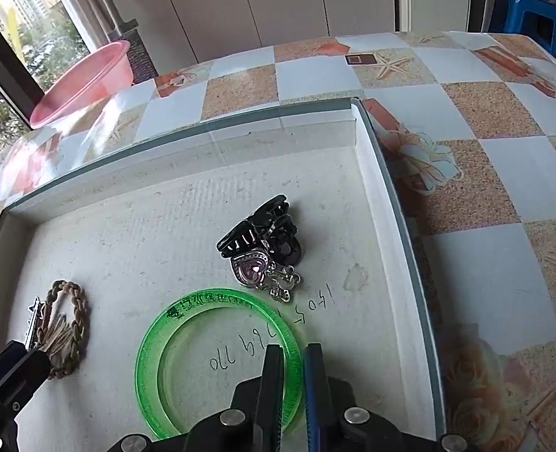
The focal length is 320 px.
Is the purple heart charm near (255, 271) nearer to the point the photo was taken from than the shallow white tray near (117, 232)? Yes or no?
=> yes
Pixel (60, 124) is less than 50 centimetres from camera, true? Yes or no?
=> yes
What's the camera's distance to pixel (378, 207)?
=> About 14.6 centimetres.
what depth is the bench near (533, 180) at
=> About 14.9 centimetres from the camera.
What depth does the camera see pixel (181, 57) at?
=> It's roughly 124.9 centimetres from the lens.
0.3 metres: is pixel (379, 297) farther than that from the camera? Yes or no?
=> no
